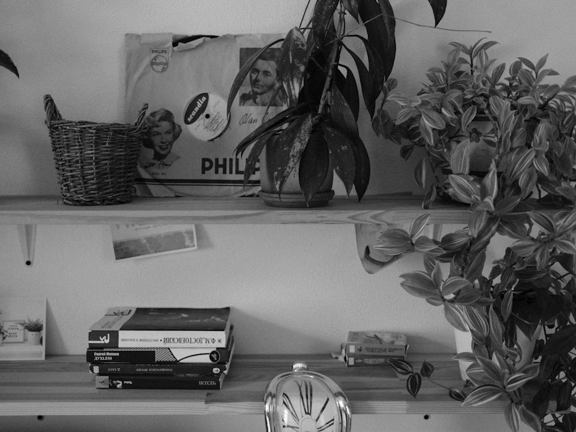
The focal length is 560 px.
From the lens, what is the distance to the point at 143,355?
3.87ft

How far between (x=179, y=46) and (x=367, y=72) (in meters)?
0.46

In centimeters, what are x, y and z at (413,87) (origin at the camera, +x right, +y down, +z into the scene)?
(29, -30, 132)

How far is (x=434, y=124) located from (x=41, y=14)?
36.3 inches

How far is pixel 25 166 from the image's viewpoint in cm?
132

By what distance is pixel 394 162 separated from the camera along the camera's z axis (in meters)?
1.34

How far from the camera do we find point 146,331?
1188 millimetres

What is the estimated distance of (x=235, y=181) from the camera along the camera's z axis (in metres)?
1.31

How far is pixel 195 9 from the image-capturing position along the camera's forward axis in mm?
1288

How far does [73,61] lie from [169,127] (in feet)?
0.89

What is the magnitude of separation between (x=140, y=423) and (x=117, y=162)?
2.24ft

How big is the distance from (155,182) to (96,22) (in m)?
0.39

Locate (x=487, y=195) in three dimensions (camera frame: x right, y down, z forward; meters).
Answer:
(0.35, -0.04, 0.99)

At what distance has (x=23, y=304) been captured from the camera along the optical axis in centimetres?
134

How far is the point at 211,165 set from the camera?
131 cm

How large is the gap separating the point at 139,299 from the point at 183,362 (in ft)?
0.81

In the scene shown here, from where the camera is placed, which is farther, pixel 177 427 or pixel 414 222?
pixel 177 427

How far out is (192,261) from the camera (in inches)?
53.4

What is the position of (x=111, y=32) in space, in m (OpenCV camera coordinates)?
(-0.41, -0.43, 1.29)

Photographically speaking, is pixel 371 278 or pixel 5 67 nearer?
pixel 5 67
